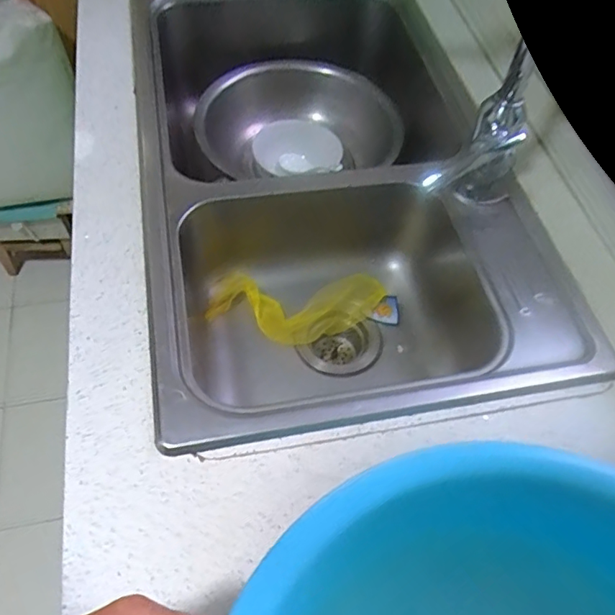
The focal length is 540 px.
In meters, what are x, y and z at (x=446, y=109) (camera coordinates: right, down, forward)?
(0.181, -0.257, 0.724)

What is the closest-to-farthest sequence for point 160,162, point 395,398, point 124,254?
point 395,398, point 124,254, point 160,162

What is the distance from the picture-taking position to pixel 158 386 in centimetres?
48.1

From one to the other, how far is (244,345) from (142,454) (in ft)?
0.799

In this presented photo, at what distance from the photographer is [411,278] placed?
0.712 m

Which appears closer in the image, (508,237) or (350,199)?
(508,237)

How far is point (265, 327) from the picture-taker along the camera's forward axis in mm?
685

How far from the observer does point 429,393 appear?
492mm

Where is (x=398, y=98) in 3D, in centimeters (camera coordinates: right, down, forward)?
(13.3, -30.5, 81.7)

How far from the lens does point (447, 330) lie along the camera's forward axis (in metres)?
0.718

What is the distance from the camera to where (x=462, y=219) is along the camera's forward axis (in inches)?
24.63

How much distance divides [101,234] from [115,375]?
0.549 ft

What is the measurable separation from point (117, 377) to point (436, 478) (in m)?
0.295

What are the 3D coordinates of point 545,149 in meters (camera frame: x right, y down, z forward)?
(0.292, -0.192, 0.677)

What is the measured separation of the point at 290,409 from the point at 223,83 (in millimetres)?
604

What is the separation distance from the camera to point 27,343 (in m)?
1.476

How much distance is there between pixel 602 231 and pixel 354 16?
1.730ft

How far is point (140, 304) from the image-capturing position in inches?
20.89

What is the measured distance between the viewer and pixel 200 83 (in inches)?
34.89

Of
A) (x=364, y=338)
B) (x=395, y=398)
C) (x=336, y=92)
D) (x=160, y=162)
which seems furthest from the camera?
(x=336, y=92)

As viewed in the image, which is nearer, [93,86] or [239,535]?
[239,535]

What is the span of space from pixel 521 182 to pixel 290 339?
0.332 m
